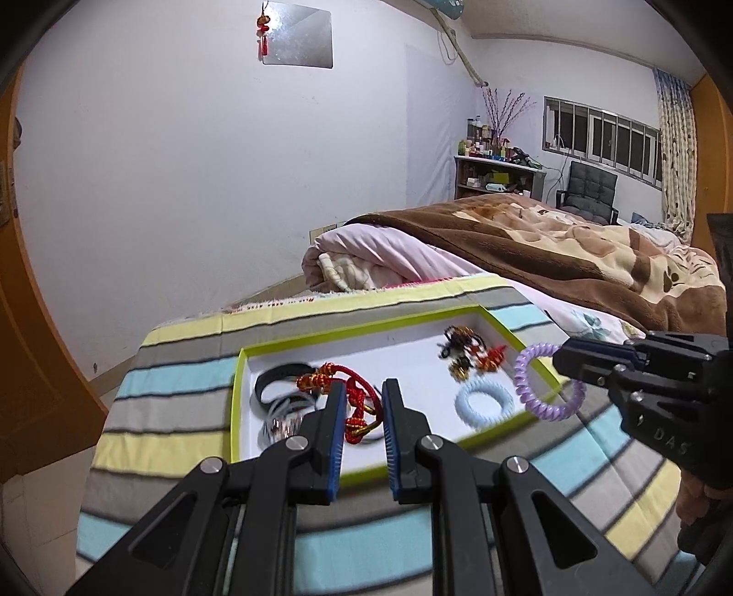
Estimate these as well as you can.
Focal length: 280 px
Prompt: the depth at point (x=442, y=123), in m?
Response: Maybe 1.759 meters.

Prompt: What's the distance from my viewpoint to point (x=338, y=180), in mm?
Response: Roughly 1369 millimeters.

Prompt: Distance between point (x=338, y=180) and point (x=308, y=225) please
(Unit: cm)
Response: I get 29.9 centimeters.

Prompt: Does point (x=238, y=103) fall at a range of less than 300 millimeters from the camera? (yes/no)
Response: no

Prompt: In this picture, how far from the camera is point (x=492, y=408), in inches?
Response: That's 9.1 inches.

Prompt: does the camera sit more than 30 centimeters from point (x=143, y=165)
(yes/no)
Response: yes

